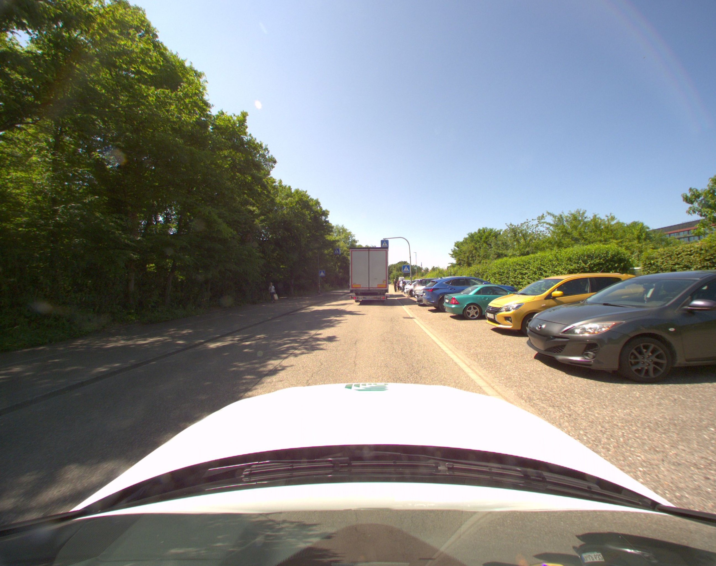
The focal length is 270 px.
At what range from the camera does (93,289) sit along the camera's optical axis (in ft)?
34.1

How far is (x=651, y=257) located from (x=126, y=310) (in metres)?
19.3

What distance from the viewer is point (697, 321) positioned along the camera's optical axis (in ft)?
11.9

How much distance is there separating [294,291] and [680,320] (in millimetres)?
32554

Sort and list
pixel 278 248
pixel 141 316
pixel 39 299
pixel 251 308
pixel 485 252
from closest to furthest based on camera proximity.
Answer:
pixel 39 299 → pixel 141 316 → pixel 251 308 → pixel 278 248 → pixel 485 252

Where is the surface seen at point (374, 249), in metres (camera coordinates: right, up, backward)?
(0.77, 2.01, -17.29)

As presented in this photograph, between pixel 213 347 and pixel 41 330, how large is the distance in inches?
207

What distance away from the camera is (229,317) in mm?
12373

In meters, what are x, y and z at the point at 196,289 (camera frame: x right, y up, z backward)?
(-9.00, -0.43, -14.45)

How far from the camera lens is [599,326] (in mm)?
3851

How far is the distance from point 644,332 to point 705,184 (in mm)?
7285

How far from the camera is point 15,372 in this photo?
487 centimetres

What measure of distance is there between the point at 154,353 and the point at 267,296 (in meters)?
17.2

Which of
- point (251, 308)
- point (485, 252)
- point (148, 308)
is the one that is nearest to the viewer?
point (148, 308)

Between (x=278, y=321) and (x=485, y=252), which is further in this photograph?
(x=485, y=252)

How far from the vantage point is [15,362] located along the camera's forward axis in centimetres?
556

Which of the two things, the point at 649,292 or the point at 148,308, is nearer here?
the point at 649,292

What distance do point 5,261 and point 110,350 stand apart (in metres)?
4.60

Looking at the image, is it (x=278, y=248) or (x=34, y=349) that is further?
(x=278, y=248)

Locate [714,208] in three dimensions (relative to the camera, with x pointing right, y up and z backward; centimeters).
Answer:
(962, 197, -733)

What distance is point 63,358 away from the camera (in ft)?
19.1

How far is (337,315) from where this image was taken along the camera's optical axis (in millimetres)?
12293

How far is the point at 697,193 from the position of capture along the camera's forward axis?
7.40 m
